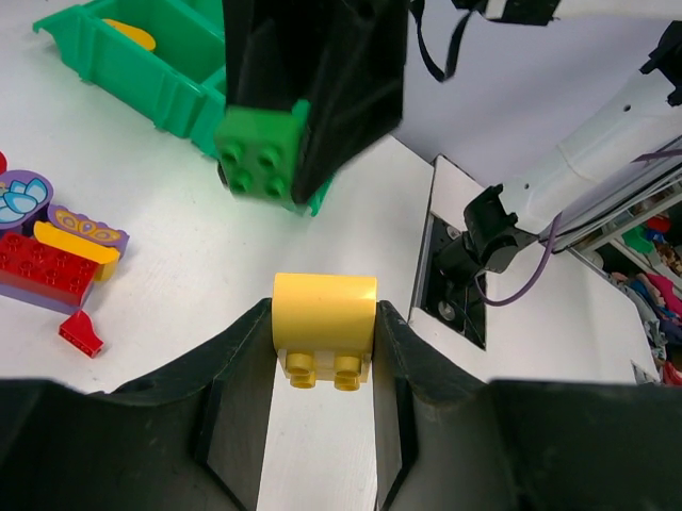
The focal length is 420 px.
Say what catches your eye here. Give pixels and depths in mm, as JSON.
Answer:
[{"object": "yellow brick", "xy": [322, 309], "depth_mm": 123}]

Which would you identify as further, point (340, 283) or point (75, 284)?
point (75, 284)

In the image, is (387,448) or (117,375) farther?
(117,375)

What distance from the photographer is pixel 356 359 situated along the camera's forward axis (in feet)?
0.43

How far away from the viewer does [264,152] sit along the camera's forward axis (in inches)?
6.35

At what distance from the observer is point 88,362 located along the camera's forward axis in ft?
1.02

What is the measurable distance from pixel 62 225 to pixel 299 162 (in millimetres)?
251

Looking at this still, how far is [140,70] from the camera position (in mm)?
422

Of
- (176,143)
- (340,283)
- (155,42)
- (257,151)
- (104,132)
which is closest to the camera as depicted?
(340,283)

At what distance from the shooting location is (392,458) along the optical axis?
87mm

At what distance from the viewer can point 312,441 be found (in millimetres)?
373

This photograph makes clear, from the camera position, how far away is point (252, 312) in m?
0.13

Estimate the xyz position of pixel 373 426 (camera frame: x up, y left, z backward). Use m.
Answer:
(-0.165, -0.037, -0.416)

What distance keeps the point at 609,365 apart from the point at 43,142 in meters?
0.89

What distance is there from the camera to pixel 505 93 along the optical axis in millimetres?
711

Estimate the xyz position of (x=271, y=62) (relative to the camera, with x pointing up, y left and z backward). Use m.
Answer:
(0.093, 0.031, -0.192)

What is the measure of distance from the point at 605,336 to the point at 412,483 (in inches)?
34.77

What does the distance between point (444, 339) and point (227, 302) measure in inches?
11.27
